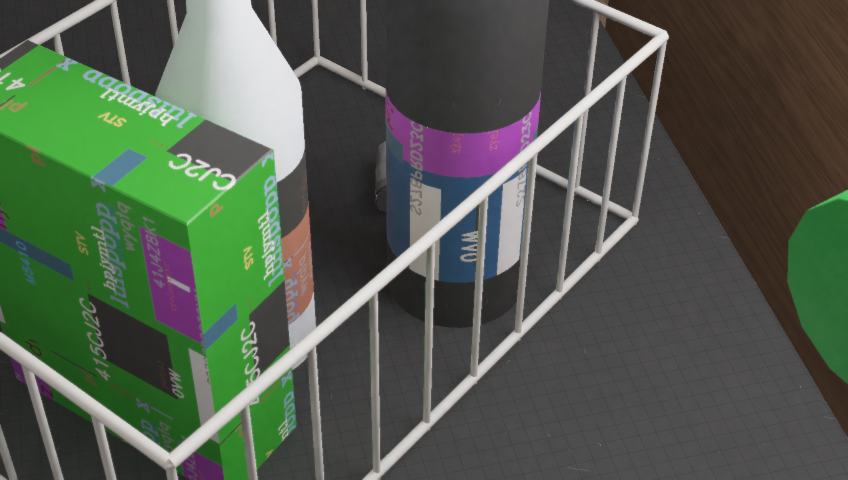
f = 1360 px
From this vantage point, how far off is the box at x=141, y=258? Answer: Roughly 64.6 cm
From this vantage point, how far off is the spot at x=251, y=89? Answer: Roughly 68.0 cm
From this vantage point, how far off is the spot at x=146, y=75? Answer: Roughly 103.0 cm
From this vantage point, how far off is the spot at x=627, y=458? Answer: Roughly 77.5 cm
From this vantage point, how far off is the spot at x=205, y=427? Answer: Roughly 59.1 cm
From this vantage point, how far off is the spot at x=25, y=370? Answer: Roughly 62.5 cm
Work out how far the spot at x=446, y=305 is from the camera's viewpoint. Answer: Roughly 83.4 cm
